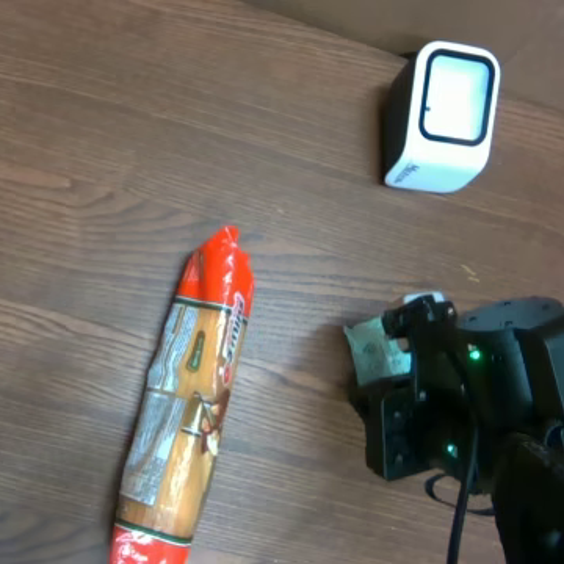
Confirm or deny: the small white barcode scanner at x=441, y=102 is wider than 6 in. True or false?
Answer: False
